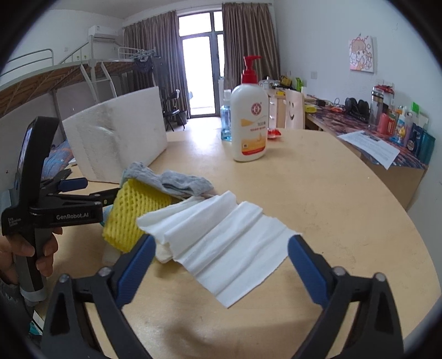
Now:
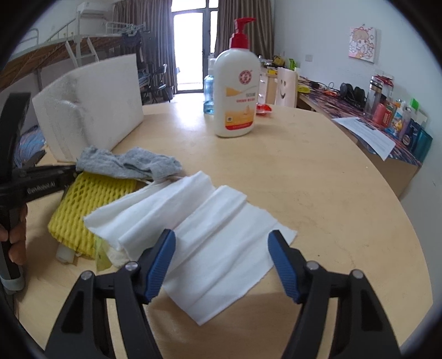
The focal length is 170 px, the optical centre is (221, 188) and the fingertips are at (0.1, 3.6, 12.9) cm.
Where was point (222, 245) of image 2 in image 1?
[244, 245]
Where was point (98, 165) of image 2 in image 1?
[150, 177]
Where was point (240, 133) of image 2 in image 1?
[255, 157]
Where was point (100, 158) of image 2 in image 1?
[149, 172]
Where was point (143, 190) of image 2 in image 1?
[182, 203]
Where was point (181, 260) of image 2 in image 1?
[213, 257]
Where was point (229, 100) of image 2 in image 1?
[244, 129]
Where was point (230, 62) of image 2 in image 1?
[243, 97]
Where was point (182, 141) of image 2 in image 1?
[206, 166]
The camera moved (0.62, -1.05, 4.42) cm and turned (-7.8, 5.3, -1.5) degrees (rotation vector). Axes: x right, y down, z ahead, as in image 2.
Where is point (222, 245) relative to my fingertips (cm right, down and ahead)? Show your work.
Same point in image 1: (244, 245)
Lens distortion: small
Without the rotation = (244, 245) rotated by (7.8, -5.3, 1.5) degrees = (226, 220)
Parallax in y = 220 - 245 = -25 px
Pixels from centre = 220 - 188 = 32 px
Depth = (focal length * move down - pixels from centre * move ahead) / parallax = (170 * (-1.05) - 32 * 4.42) / (-25) = (-178.5 - 141.44) / (-25) = -319.94 / (-25) = 12.8 cm
Right of the camera: about 0.1 cm
Down from the camera: about 4.5 cm
From the fingertips = (right, down, depth) - fingertips = (0.1, 4.5, 12.8) - (0.1, 3.6, 12.9) = (0.0, 0.9, -0.1) cm
Would the fingertips close on that exact spot? yes
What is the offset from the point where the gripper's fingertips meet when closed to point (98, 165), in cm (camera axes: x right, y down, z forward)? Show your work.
Same point in image 1: (150, 177)
Lens distortion: too large to triangulate
Depth: about 12.8 cm
Right of the camera: about -11.6 cm
Down from the camera: about -2.2 cm
From the fingertips = (right, down, depth) - fingertips = (-11.6, -2.2, 12.8) - (0.1, 3.6, 12.9) = (-11.7, -5.8, -0.1) cm
Would the fingertips close on that exact spot? no
